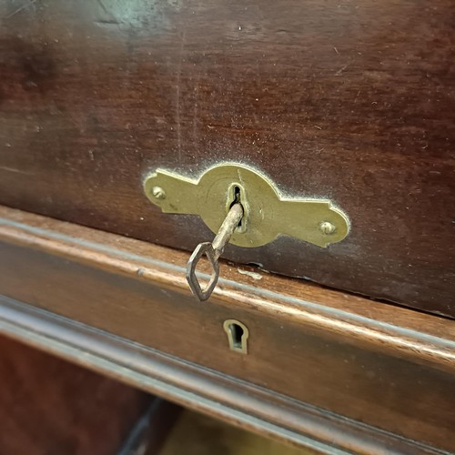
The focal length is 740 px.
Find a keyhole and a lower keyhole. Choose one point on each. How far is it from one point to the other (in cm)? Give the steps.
Keyhole: at (238, 199), depth ≈ 36.4 cm
Lower keyhole: at (237, 335), depth ≈ 41.7 cm
Difference in the image plane ≈ 7.5 cm
Depth difference = 41.7 − 36.4 = 5.3 cm
Straight-line distance = √(difference in the image plane² + depth difference²) = √(7.5² + 5.3²) = 9.2 cm
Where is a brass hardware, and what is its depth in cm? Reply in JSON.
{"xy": [253, 203], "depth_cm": 36.1}
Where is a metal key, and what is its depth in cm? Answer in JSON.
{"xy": [213, 253], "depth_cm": 34.2}
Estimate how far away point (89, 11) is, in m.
0.338
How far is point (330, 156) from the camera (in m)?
0.329
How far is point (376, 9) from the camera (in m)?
0.289
